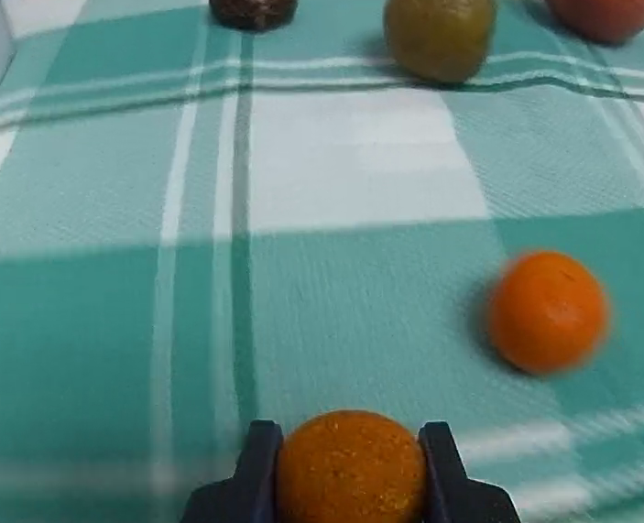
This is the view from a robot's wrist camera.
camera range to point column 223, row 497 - 9.2 cm.
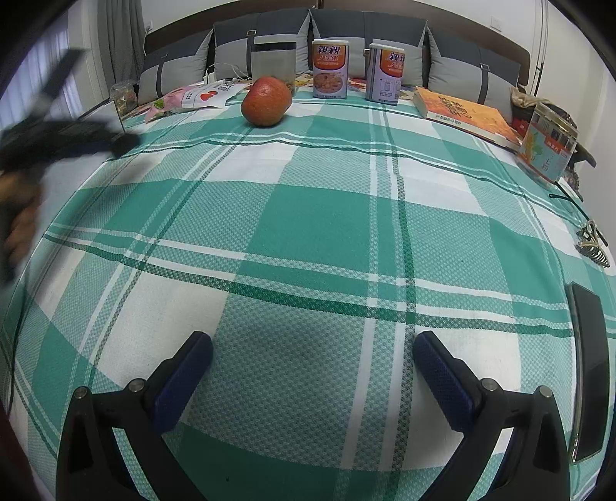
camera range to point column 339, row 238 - 14.7 cm.
